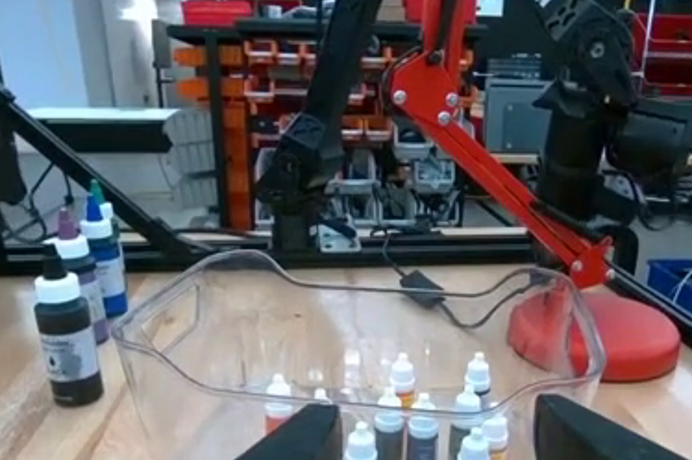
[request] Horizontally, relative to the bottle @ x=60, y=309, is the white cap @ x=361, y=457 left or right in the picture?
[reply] right
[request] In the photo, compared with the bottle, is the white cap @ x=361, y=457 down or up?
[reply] down
